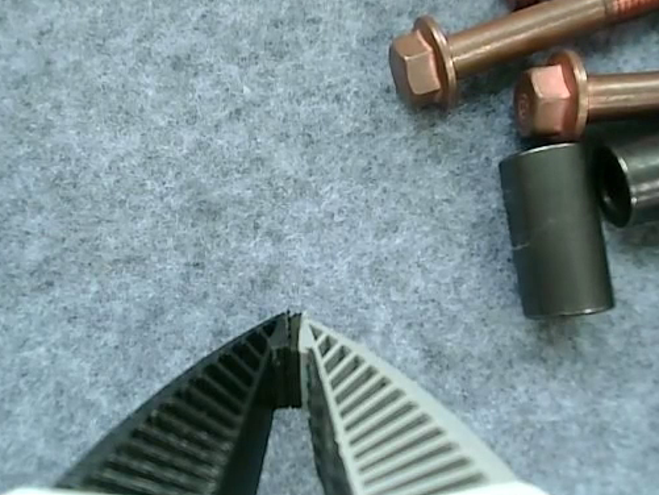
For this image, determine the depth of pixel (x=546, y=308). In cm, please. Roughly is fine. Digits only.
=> 11
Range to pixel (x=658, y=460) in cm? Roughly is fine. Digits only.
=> 12
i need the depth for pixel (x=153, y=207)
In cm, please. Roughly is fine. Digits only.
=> 13
